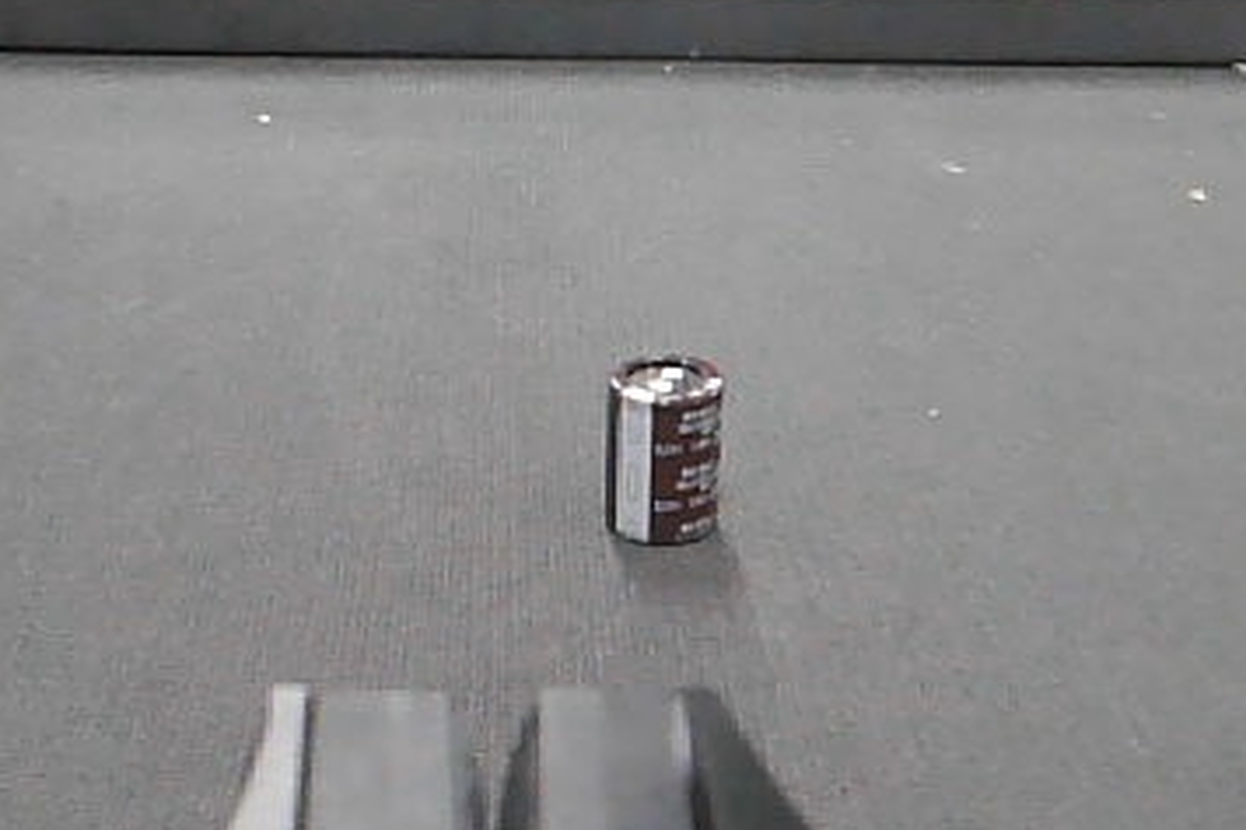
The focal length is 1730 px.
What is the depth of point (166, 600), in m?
0.423
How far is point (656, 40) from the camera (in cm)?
88.9
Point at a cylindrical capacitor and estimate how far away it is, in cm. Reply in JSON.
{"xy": [659, 488], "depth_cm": 43.5}
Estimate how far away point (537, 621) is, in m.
0.413
